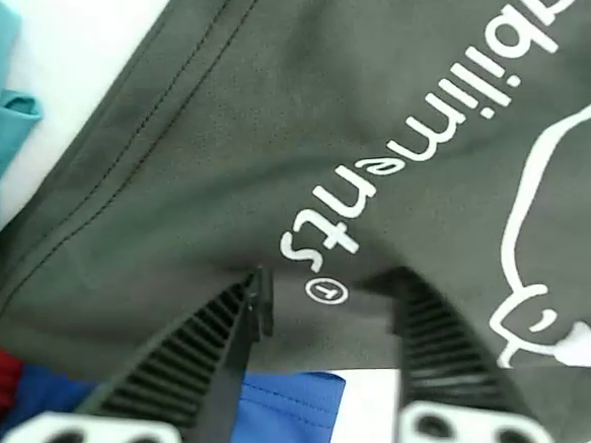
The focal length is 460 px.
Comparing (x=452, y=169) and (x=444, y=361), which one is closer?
(x=444, y=361)

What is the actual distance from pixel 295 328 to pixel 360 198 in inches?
1.91

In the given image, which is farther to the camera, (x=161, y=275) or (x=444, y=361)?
(x=161, y=275)

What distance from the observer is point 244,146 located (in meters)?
0.133

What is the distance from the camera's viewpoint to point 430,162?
0.433 ft

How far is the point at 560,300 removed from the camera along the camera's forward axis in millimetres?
145

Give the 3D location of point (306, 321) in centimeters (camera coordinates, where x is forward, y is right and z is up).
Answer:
(14.8, 0.4, -3.2)

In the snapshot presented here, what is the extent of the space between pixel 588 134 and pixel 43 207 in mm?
162

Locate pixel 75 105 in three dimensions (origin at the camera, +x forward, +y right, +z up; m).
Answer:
(0.147, -0.070, 0.037)

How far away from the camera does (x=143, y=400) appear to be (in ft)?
0.273

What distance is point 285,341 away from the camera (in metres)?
0.152

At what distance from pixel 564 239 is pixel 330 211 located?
2.81 inches

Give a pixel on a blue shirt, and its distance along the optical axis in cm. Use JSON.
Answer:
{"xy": [275, 421], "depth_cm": 16.7}

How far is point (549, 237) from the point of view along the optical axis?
13.9cm

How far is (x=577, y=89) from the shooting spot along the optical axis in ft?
0.414

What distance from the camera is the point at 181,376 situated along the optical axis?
8.9 centimetres

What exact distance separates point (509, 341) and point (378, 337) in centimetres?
4.1
